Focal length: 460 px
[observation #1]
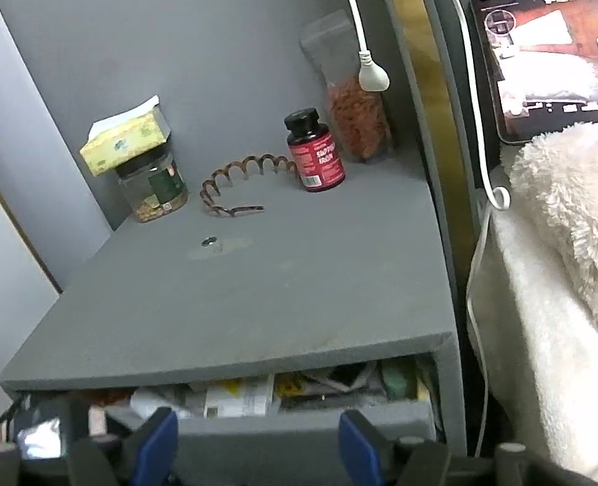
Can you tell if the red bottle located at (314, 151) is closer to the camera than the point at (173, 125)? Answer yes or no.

Yes.

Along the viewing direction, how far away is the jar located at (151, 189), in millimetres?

669

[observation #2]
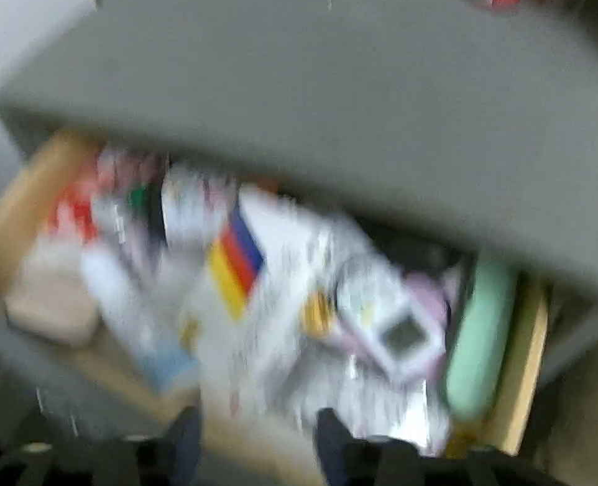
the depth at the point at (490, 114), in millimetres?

299

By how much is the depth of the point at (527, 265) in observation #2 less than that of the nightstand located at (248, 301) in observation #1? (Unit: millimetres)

178

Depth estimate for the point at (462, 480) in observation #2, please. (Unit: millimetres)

74

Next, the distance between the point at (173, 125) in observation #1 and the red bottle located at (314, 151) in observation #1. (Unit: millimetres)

263

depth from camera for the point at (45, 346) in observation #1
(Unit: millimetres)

474

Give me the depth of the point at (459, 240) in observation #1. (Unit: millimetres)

486

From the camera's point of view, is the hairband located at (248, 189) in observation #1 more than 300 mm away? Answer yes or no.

Yes.

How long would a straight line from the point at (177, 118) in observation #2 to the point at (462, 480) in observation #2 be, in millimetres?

288

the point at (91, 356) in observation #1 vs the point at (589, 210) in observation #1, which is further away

point at (91, 356) in observation #1

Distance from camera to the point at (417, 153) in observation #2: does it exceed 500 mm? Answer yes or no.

No.

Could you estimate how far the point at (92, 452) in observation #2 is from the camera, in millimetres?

76

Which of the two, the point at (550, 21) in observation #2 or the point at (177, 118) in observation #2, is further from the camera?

point at (550, 21) in observation #2

